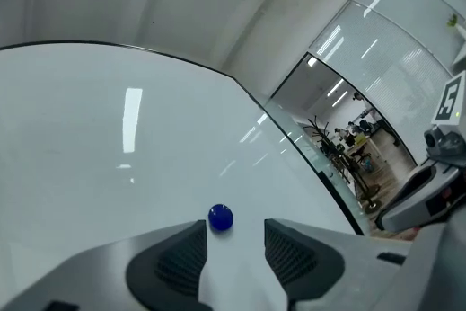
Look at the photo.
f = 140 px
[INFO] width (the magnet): 3 centimetres
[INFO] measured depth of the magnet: 14 centimetres
